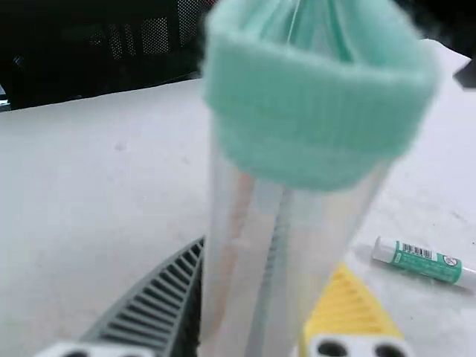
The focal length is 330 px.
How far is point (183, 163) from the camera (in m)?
0.37
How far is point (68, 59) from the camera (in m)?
0.57
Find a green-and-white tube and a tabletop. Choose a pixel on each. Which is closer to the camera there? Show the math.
Green-and-white tube: at (421, 259), depth ≈ 26.8 cm
Tabletop: at (89, 187), depth ≈ 34.3 cm
Compare the depths: 26.8 < 34.3
Closer: green-and-white tube
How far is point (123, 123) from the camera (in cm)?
43.2
